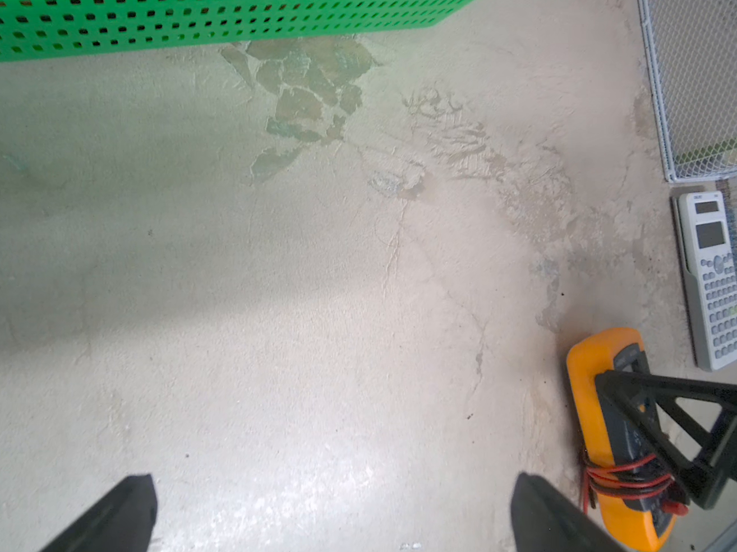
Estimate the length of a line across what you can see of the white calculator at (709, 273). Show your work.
Real size ~ 16.4 cm
Edge pixels: (697, 193), (723, 365)
Size in pixels = sqrt((723 - 697)**2 + (365 - 193)**2) = 174 px
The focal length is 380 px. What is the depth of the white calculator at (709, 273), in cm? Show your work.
Depth = focal length * real size / size in pixels = 380 * 16.4 / 174 = 35.8 cm
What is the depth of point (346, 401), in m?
0.218
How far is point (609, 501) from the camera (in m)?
0.264
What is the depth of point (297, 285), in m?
0.211
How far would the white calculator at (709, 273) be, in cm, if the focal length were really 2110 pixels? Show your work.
Depth = focal length * real size / size in pixels = 2110 * 16.4 / 174 = 198.9 cm
